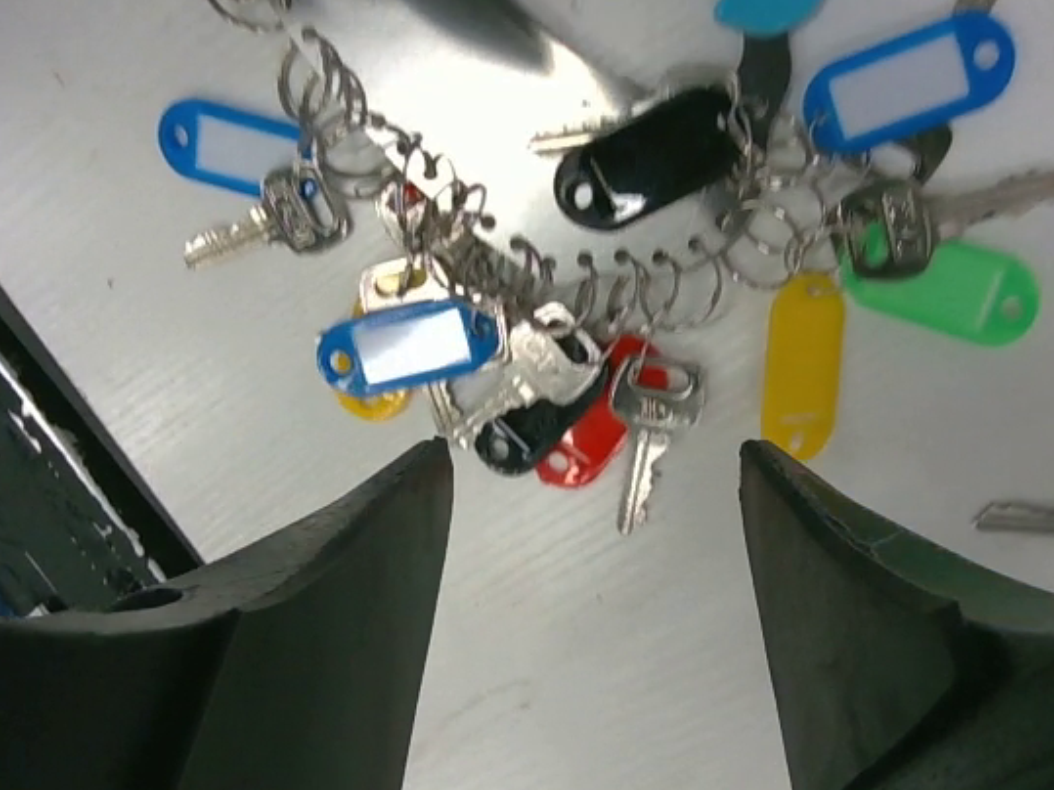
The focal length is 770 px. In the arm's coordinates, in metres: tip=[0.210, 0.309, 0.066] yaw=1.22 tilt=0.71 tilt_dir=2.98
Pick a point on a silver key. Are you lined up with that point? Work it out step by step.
Silver key: pixel (654, 413)
Where the gripper would land if lowered straight down: (629, 391)
Gap right in the picture ≈ 0.007 m
Gap up in the picture ≈ -0.006 m
Picture right, in the arm's axes = (cos(yaw), sin(yaw)) = (cos(1.22), sin(1.22)) = (0.344, 0.939)
Picture up, in the arm's axes = (-sin(yaw), cos(yaw)) = (-0.939, 0.344)
Move = gap right × picture right + gap up × picture up = 0.007 × (0.344, 0.939) + (-0.006) × (-0.939, 0.344) = (0.008, 0.005) m
Goal = tip + move = (0.210, 0.309) + (0.008, 0.005) = (0.218, 0.314) m
Distance to move = √(0.008² + 0.005²) = 0.009 m
Lined up (within 0.02 m)? 0.009 < 0.02, so yes
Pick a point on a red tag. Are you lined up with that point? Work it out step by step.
Red tag: pixel (593, 442)
Where the gripper would land if lowered straight down: (629, 391)
Gap right in the picture ≈ -0.010 m
Gap up in the picture ≈ -0.014 m
Picture right, in the arm's axes = (cos(yaw), sin(yaw)) = (cos(1.22), sin(1.22)) = (0.344, 0.939)
Picture up, in the arm's axes = (-sin(yaw), cos(yaw)) = (-0.939, 0.344)
Move = gap right × picture right + gap up × picture up = -0.010 × (0.344, 0.939) + (-0.014) × (-0.939, 0.344) = (0.010, -0.014) m
Goal = tip + move = (0.210, 0.309) + (0.010, -0.014) = (0.220, 0.295) m
Distance to move = √(0.010² + (-0.014)²) = 0.017 m
Lined up (within 0.02 m)? 0.017 < 0.02, so yes
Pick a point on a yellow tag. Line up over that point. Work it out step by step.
Yellow tag: pixel (806, 317)
Where the gripper would land if lowered straight down: (629, 391)
Gap right in the picture ≈ 0.045 m
Gap up in the picture ≈ 0.021 m
Picture right, in the arm's axes = (cos(yaw), sin(yaw)) = (cos(1.22), sin(1.22)) = (0.344, 0.939)
Picture up, in the arm's axes = (-sin(yaw), cos(yaw)) = (-0.939, 0.344)
Move = gap right × picture right + gap up × picture up = 0.045 × (0.344, 0.939) + 0.021 × (-0.939, 0.344) = (-0.004, 0.049) m
Goal = tip + move = (0.210, 0.309) + (-0.004, 0.049) = (0.206, 0.358) m
Distance to move = √((-0.004)² + 0.049²) = 0.049 m
Lined up already (within 0.02 m)? 0.049 ≥ 0.02, so no
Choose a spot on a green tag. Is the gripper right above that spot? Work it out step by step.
Green tag: pixel (976, 296)
Where the gripper would land if lowered straight down: (629, 391)
Gap right in the picture ≈ 0.085 m
Gap up in the picture ≈ 0.027 m
Picture right, in the arm's axes = (cos(yaw), sin(yaw)) = (cos(1.22), sin(1.22)) = (0.344, 0.939)
Picture up, in the arm's axes = (-sin(yaw), cos(yaw)) = (-0.939, 0.344)
Move = gap right × picture right + gap up × picture up = 0.085 × (0.344, 0.939) + 0.027 × (-0.939, 0.344) = (0.004, 0.089) m
Goal = tip + move = (0.210, 0.309) + (0.004, 0.089) = (0.214, 0.398) m
Distance to move = √(0.004² + 0.089²) = 0.089 m
Lined up (within 0.02 m)? 0.089 ≥ 0.02, so no
